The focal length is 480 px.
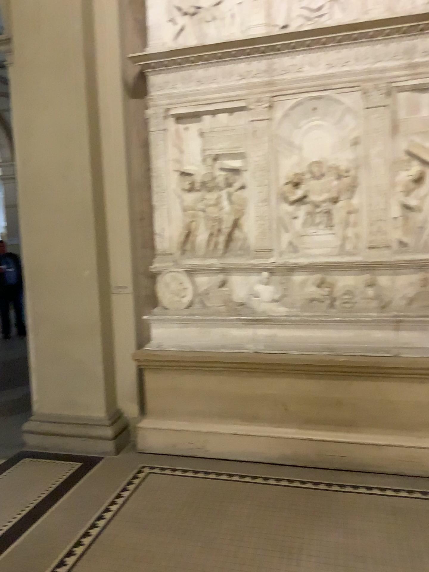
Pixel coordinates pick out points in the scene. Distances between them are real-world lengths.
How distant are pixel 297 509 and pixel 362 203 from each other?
1.97 meters

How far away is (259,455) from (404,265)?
1633 mm

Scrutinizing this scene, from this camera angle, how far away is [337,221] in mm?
3262

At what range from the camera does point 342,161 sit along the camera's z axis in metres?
3.23

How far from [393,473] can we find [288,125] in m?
2.42

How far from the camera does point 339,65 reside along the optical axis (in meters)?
3.15

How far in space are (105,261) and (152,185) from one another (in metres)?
0.68

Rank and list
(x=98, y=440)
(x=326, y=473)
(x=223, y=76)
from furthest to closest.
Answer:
(x=98, y=440) > (x=223, y=76) > (x=326, y=473)

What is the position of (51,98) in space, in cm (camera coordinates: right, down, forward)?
(-120, -136, 349)

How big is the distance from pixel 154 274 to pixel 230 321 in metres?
0.72

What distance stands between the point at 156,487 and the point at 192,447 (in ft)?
1.62

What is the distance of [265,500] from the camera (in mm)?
2842

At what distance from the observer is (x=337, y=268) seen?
3293 mm

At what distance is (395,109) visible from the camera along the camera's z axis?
3.10 meters

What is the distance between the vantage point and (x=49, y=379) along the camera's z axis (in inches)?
147

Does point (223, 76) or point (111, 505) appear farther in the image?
point (223, 76)

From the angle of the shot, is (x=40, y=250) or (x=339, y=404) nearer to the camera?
(x=339, y=404)

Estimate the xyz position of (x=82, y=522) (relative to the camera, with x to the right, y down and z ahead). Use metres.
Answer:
(-0.75, 1.34, 2.68)

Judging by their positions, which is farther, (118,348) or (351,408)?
(118,348)

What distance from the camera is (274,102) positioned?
3.29 meters

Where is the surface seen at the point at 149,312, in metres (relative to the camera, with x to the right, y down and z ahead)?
(-0.50, 0.22, 3.65)

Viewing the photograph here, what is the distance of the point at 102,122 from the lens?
357 cm

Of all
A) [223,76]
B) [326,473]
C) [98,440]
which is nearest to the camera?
[326,473]
